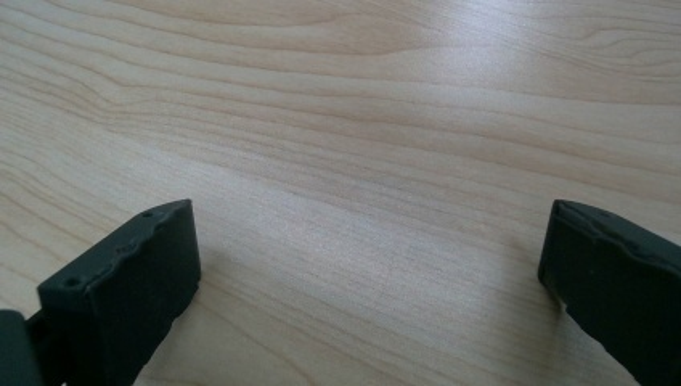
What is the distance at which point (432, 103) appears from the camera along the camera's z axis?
0.400ft

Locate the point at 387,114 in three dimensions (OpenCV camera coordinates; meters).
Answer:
(0.017, -0.027, 0.120)

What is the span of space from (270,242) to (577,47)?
0.447 feet

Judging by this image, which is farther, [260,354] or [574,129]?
[574,129]

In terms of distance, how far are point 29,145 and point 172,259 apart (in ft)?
0.278

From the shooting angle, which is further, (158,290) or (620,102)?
(620,102)

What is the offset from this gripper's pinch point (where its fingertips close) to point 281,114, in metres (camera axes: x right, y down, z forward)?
(-0.029, -0.033, 0.008)

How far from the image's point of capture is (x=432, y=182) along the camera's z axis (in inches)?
4.26

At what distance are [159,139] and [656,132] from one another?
166mm

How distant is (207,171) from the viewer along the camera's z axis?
11.0 cm

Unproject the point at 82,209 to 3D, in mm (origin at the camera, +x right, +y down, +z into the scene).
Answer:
(-78, 5, 105)

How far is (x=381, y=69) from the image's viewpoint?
5.09 inches

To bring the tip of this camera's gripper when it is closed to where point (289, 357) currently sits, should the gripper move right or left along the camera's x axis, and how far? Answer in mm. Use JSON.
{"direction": "left", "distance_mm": 21}

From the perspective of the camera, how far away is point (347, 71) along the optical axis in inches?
5.07

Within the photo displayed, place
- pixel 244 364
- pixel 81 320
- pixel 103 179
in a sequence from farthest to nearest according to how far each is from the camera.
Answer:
pixel 103 179 → pixel 244 364 → pixel 81 320

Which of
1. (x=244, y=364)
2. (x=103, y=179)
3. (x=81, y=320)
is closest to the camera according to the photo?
(x=81, y=320)

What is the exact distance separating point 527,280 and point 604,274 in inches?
1.18

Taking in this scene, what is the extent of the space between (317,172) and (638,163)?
0.103m

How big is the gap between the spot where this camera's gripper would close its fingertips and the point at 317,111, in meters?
0.039

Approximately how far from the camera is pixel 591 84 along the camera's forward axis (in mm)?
126

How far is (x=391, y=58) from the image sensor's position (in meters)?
0.132

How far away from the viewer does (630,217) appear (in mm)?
103

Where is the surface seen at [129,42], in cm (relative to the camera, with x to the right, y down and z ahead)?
(-8.3, -5.9, 13.7)

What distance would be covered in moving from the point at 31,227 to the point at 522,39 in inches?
7.12

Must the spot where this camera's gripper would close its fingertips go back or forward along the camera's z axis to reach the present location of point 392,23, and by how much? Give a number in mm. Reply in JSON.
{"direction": "forward", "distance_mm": 28}

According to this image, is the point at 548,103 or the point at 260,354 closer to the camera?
the point at 260,354

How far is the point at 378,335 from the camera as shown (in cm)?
8.8
